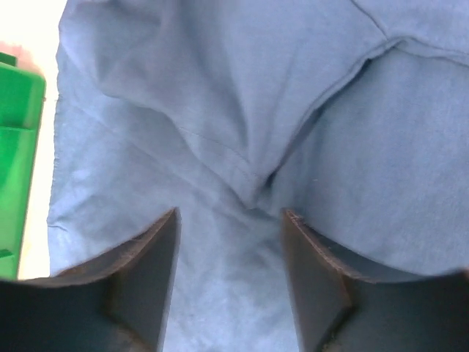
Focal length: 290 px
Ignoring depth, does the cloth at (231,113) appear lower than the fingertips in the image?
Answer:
No.
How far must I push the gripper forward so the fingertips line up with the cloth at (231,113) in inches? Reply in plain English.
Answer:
Looking down the gripper's axis, the fingertips are behind the cloth by 2.0 inches.
